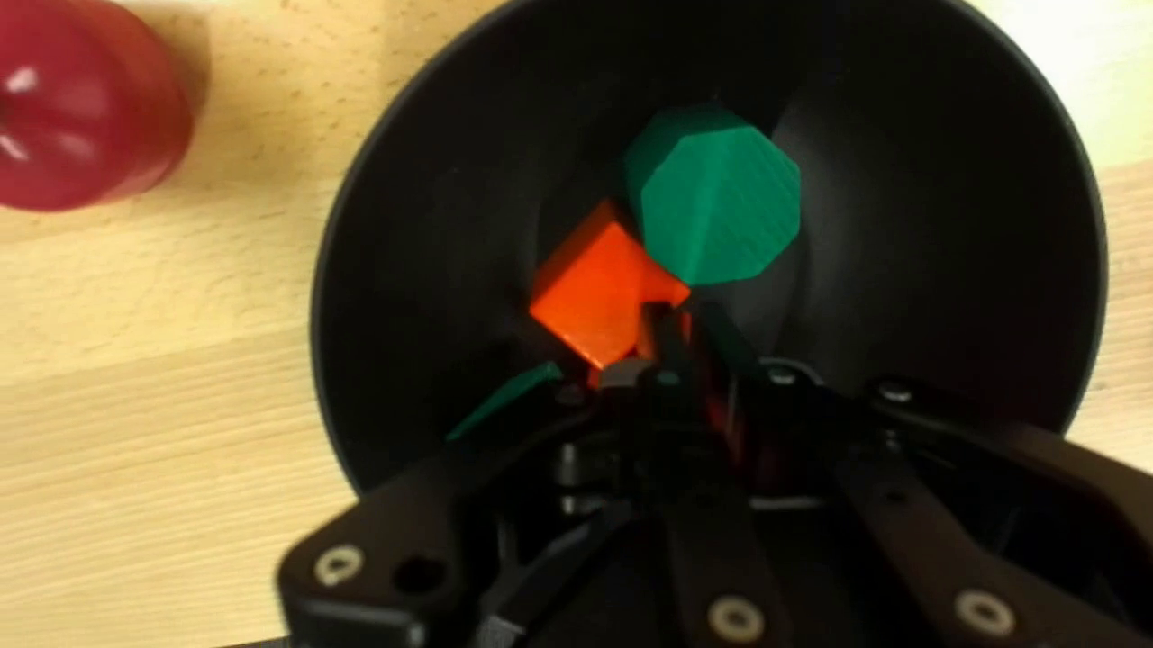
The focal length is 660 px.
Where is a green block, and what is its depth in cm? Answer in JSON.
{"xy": [710, 176], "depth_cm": 14.6}
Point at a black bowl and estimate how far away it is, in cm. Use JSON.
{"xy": [934, 284], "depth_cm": 16.9}
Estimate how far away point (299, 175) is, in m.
0.190
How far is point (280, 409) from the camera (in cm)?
21.9
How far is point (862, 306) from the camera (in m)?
0.187
